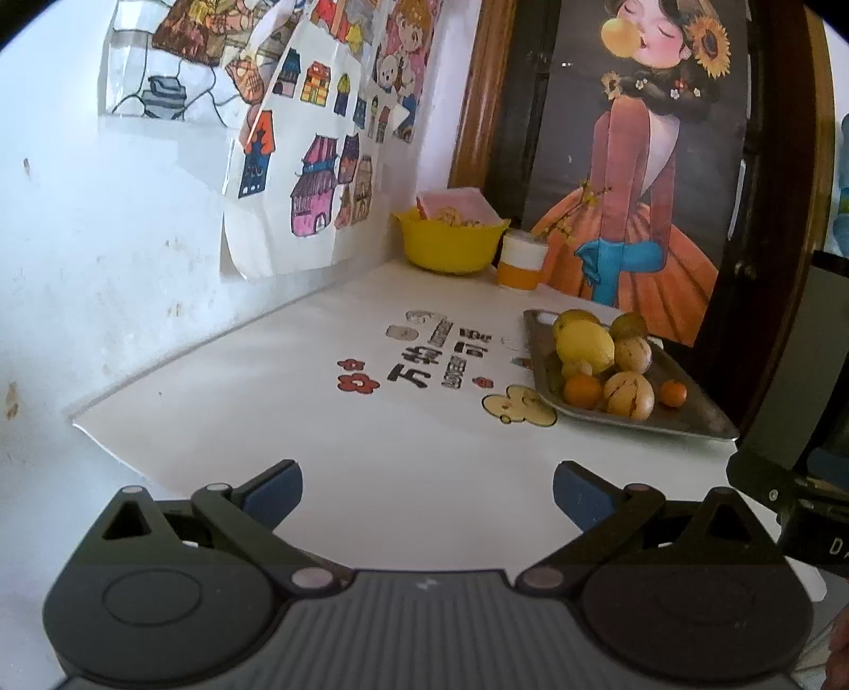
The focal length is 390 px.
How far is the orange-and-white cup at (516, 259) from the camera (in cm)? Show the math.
Real size ~ 7.6 cm
Edge pixels: (500, 256), (542, 265)
Size in the image = sqrt((542 - 500)**2 + (265 - 256)**2) = 43 px
Depth = focal length * real size / size in the image = 390 * 7.6 / 43 = 68.9 cm
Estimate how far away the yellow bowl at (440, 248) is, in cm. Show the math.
Real size ~ 16.4 cm
Edge pixels: (403, 236), (496, 249)
Size in the image = sqrt((496 - 403)**2 + (249 - 236)**2) = 94 px
Depth = focal length * real size / size in the image = 390 * 16.4 / 94 = 68.0 cm
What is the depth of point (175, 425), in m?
0.188
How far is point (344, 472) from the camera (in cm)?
19.5
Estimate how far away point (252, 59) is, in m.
0.215
